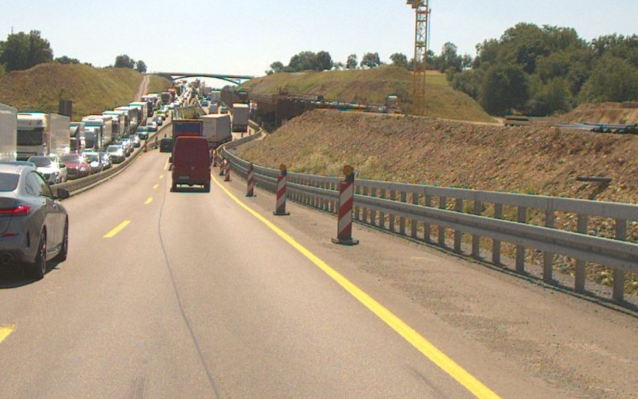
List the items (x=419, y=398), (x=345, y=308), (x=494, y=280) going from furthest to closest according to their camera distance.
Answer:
1. (x=494, y=280)
2. (x=345, y=308)
3. (x=419, y=398)

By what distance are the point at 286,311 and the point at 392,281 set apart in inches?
148

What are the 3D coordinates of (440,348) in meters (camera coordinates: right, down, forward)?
(1.03, 1.21, 9.56)

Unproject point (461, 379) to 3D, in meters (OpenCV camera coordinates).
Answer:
(1.03, 1.24, 8.13)

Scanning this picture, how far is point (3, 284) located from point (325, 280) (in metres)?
4.27

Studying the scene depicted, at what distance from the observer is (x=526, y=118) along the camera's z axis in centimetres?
5473

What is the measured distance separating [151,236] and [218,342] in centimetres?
1426

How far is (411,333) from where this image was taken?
33.9 ft

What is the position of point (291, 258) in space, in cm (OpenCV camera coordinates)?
(-47, 94, 1846)

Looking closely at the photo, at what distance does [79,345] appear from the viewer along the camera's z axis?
9174 millimetres

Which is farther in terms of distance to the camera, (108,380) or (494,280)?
(494,280)

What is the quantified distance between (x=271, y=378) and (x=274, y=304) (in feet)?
13.8

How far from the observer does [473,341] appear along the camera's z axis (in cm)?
1008

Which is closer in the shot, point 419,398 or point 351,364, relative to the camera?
point 419,398

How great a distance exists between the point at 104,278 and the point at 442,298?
450cm

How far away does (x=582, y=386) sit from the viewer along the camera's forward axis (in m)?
8.07

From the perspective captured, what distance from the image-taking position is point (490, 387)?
7.87 meters

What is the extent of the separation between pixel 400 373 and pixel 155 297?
495 cm

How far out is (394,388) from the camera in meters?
7.82

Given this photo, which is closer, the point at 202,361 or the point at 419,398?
the point at 419,398

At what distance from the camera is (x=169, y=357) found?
28.3 feet

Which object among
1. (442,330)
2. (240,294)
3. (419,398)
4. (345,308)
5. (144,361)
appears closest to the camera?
(419,398)

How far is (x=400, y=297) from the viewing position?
13277 millimetres
